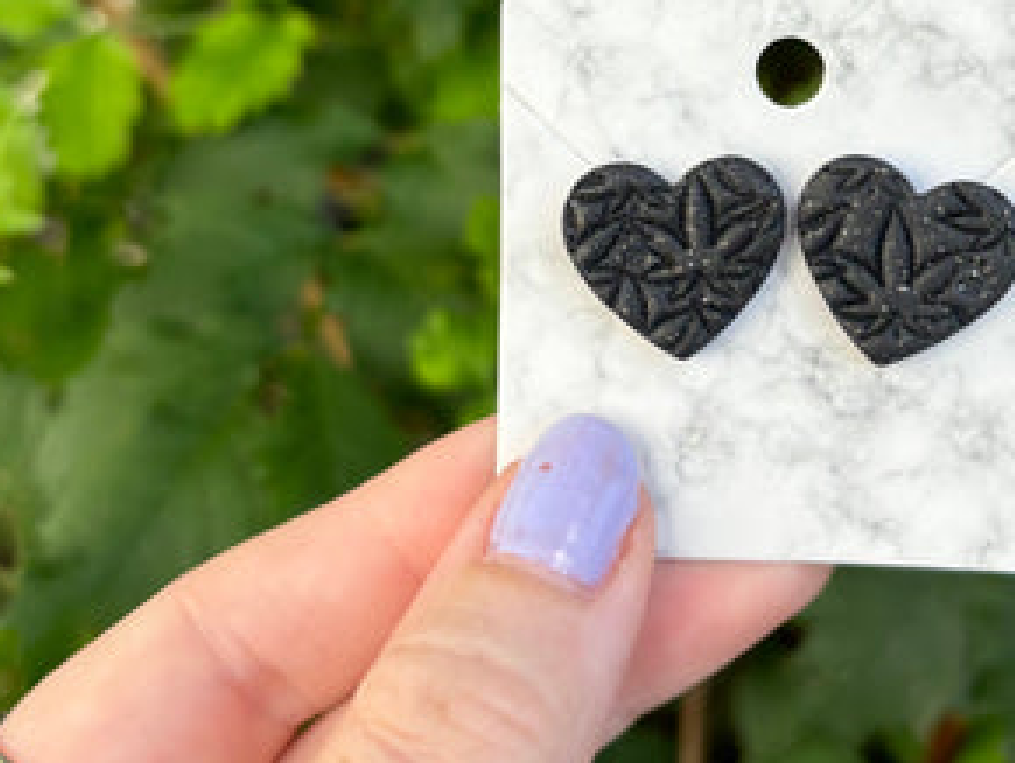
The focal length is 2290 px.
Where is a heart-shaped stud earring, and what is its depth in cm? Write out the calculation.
Position in the image: (677, 246)
Edge pixels: (565, 246), (782, 239)
Size in pixels = √((782 - 565)² + (246 - 239)²) = 217 px
Actual size ≈ 1.8 cm
Distance = focal length × actual size / size in pixels = 2290 × 1.8 / 217 = 19.0 cm
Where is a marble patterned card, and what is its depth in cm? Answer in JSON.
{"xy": [810, 257], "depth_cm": 19.2}
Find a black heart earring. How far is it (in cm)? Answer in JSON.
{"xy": [908, 253], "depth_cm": 18.9}
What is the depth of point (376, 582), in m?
0.207
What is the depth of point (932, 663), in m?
0.234
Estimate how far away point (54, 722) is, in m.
0.198
